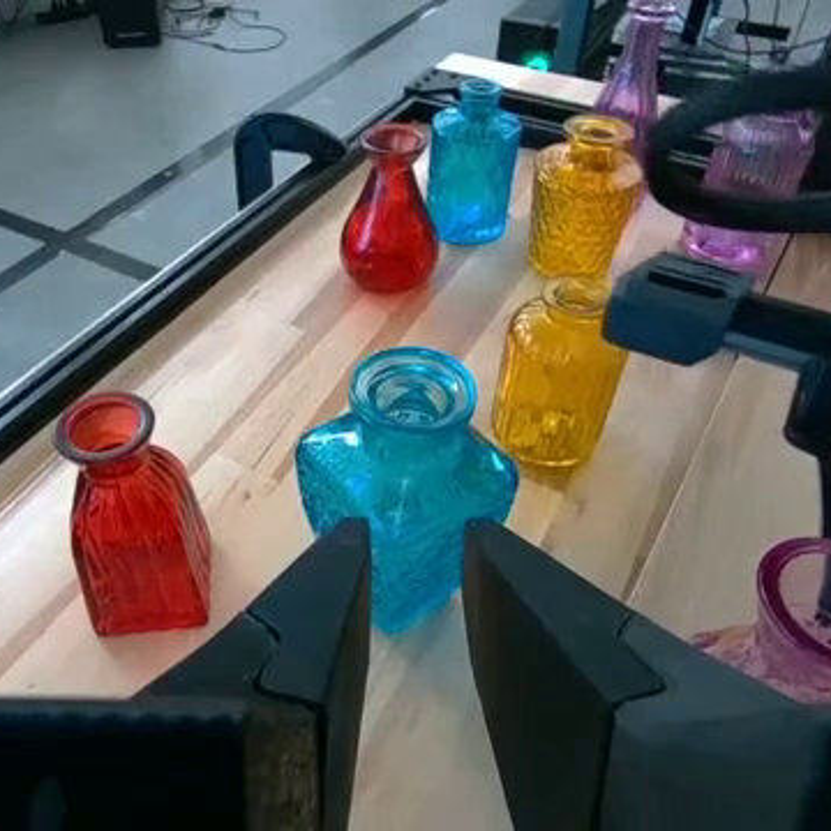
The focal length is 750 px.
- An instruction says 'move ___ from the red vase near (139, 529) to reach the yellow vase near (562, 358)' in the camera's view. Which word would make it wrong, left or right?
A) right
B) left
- B) left
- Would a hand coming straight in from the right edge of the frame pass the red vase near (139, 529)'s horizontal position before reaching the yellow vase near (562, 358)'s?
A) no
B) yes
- A) no
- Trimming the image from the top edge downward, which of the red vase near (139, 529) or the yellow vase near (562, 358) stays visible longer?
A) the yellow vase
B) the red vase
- B) the red vase
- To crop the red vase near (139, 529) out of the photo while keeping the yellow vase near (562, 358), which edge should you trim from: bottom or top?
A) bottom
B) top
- A) bottom
